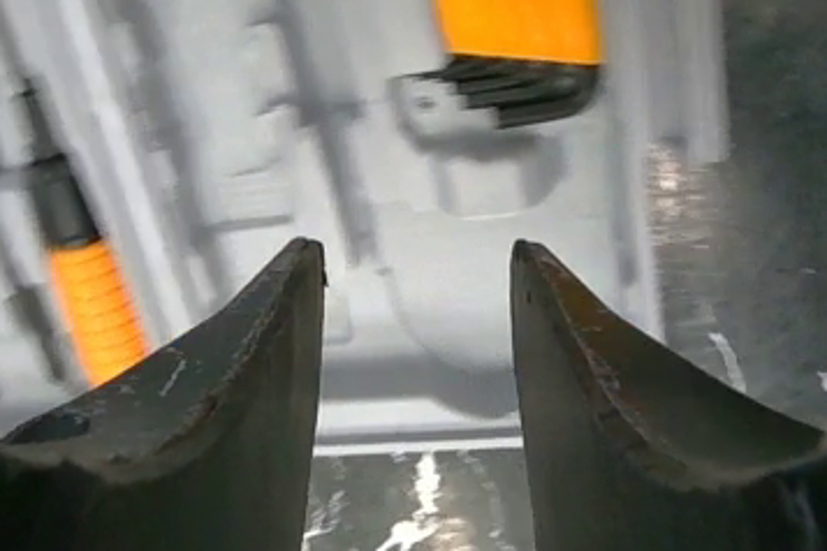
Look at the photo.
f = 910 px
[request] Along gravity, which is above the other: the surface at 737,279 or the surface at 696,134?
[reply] The surface at 696,134
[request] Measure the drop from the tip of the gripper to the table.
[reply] Roughly 0.086 metres
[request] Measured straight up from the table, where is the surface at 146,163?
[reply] Roughly 0.021 metres
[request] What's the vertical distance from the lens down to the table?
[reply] Roughly 0.214 metres
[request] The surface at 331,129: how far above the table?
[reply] Roughly 0.016 metres
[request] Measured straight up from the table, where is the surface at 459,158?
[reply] Roughly 0.017 metres
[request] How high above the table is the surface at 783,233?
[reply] Roughly 0.000 metres
